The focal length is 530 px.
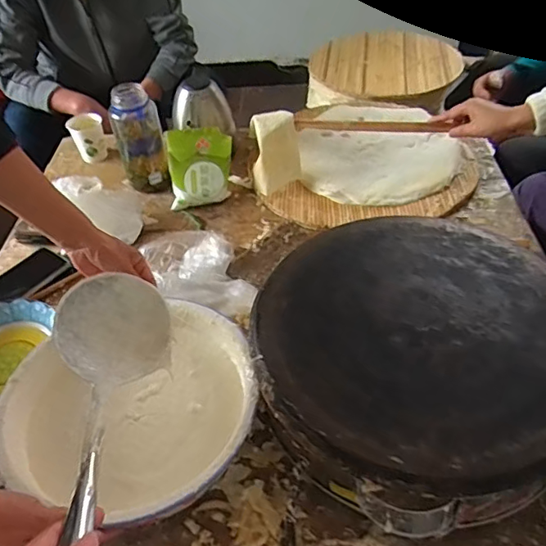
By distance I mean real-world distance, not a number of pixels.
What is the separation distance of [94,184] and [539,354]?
2.485ft

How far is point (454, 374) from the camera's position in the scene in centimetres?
53.3

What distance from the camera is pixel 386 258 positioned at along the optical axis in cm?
64.6

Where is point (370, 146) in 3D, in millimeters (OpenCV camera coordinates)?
(197, -257, 1068)

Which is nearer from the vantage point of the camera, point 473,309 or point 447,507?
point 447,507

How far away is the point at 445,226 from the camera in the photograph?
702 millimetres

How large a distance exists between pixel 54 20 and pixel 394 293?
114.7cm

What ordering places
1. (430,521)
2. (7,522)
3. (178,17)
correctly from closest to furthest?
(7,522) → (430,521) → (178,17)

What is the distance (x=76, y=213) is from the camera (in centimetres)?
65.3

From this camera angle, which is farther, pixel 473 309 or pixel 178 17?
pixel 178 17

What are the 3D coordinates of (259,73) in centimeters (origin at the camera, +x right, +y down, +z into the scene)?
(-5.8, -88.0, 232.5)

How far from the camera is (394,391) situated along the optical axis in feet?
1.740

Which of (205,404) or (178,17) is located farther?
(178,17)

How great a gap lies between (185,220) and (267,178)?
0.171 m

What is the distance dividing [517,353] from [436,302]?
9.8cm

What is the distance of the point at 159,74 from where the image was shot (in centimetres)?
136.0

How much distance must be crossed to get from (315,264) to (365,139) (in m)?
0.534

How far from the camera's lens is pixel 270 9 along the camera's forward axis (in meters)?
2.225

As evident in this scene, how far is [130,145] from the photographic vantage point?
99.5cm

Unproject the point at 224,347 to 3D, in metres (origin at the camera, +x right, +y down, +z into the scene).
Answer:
(-0.062, 0.095, 0.676)

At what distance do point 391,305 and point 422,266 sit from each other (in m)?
0.078

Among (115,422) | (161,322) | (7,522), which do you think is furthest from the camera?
(115,422)

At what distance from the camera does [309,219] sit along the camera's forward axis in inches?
36.67
